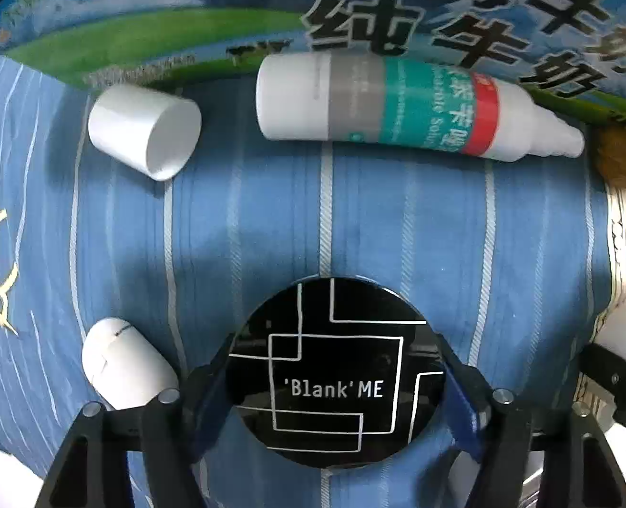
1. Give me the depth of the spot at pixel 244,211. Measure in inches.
I'd estimate 4.7 in.
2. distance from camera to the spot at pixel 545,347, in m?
Maybe 0.112 m.
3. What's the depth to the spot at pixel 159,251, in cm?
I'd estimate 12.4 cm.
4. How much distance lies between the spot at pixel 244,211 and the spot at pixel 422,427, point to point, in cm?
Approximately 10.9 cm.
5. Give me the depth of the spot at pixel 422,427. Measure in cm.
Around 8.4 cm.
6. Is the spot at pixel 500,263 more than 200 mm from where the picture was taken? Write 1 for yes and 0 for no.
0
